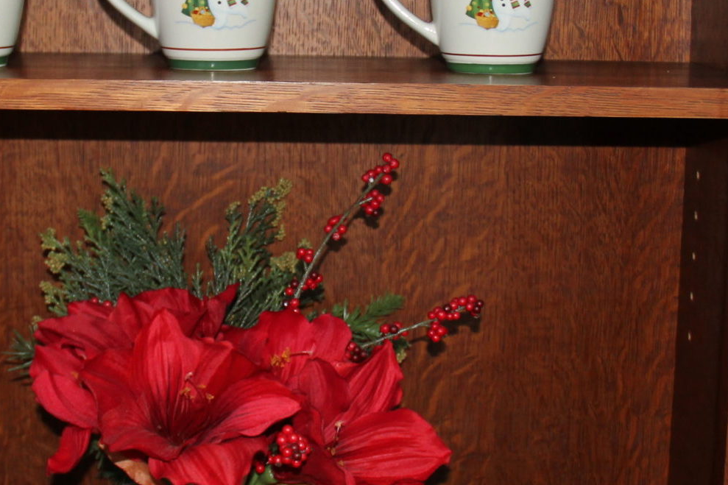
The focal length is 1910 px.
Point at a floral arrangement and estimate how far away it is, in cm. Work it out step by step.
Location: (235, 363)
Endpoints: (46, 296), (450, 450)
Size in pixels = sqrt((450 - 46)^2 + (450 - 296)^2) = 432 px
True size: about 28.4 cm
Distance = focal length * true size / size in pixels = 1910 * 28.4 / 432 = 125.6 cm
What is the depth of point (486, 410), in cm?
145.4
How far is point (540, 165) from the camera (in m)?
1.435
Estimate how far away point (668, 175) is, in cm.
142.8
